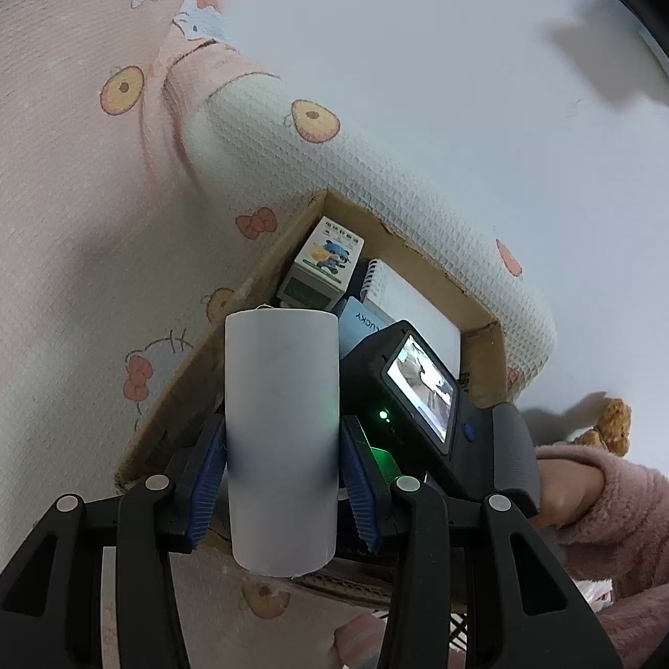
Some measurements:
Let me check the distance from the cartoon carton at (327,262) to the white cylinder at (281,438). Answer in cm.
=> 17.9 centimetres
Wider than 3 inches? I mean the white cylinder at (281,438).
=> no
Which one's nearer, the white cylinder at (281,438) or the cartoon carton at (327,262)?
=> the white cylinder
